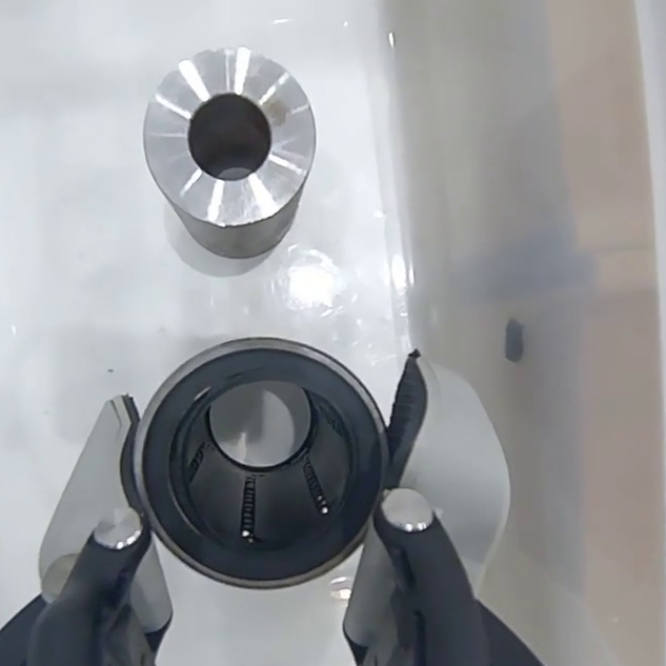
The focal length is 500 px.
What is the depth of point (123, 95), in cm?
15.4
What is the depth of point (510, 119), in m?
0.104
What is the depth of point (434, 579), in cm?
7.9
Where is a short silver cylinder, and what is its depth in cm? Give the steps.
Pixel: (228, 127)
Opposite edges: (144, 121), (307, 176)
Size in pixels = √((307 - 144)² + (176 - 121)²) = 172 px
Actual size ≈ 3.8 cm
Distance from the camera = focal length × actual size / size in pixels = 500 × 3.8 / 172 = 11.0 cm
